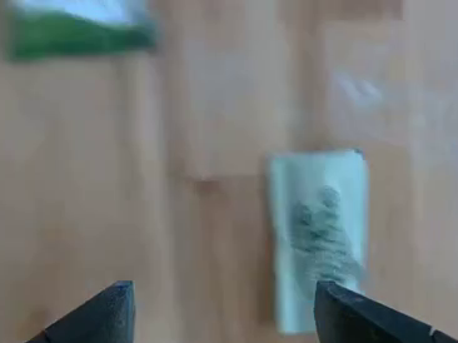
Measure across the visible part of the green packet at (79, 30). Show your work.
Real size: about 4.7 cm
Edges: (6, 30), (154, 30)
Size in the image = 154 - 6 = 148 px
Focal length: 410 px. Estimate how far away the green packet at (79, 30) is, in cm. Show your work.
Distance from the camera = focal length * real size / size in the image = 410 * 4.7 / 148 = 13.0 cm
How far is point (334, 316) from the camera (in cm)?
9.4
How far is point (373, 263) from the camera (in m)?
0.144
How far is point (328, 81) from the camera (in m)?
0.139
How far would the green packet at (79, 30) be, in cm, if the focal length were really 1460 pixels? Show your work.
Distance from the camera = focal length * real size / size in the image = 1460 * 4.7 / 148 = 46.4 cm
